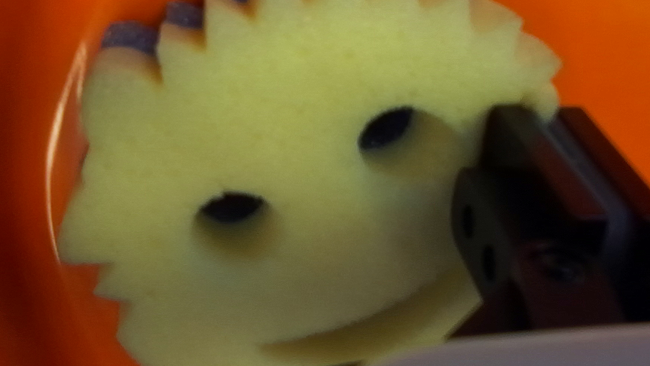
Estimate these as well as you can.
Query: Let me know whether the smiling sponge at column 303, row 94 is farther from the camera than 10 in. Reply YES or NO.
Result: NO
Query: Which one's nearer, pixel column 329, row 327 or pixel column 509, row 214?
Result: Pixel column 509, row 214
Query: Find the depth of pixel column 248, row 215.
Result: Approx. 7 in
